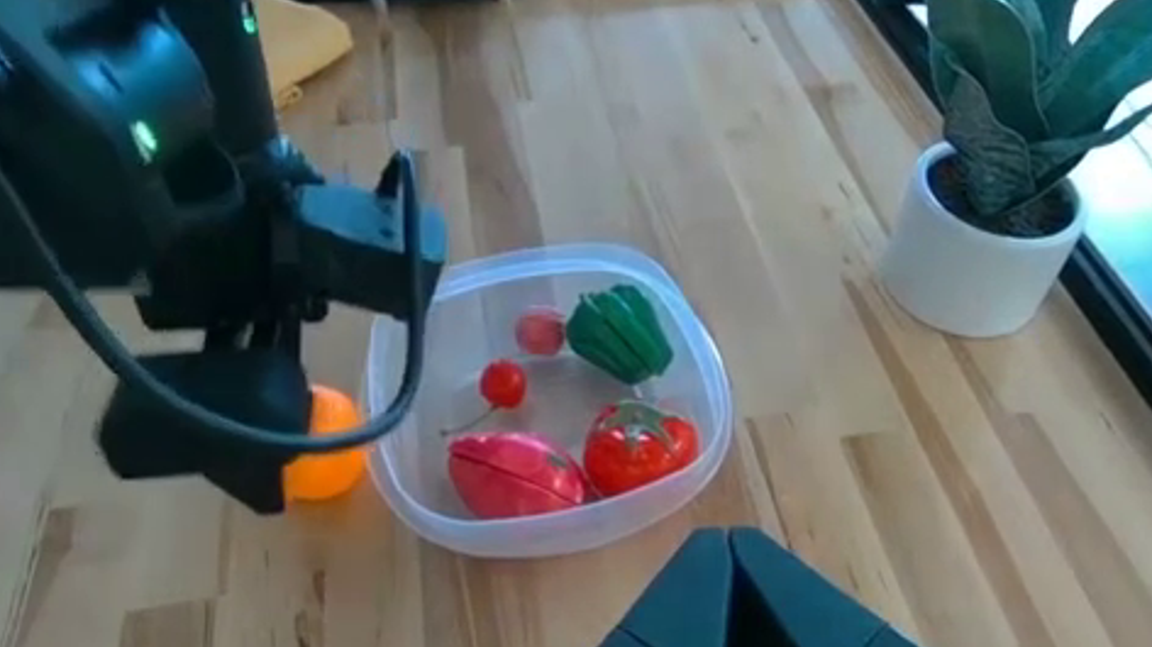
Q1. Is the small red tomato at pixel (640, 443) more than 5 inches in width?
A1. no

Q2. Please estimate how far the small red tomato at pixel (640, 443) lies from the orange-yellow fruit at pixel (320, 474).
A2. The orange-yellow fruit at pixel (320, 474) lies at a distance from the small red tomato at pixel (640, 443) of about 6 inches.

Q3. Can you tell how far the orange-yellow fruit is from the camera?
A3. Seen from the camera, the orange-yellow fruit lies at a depth of 15 inches.

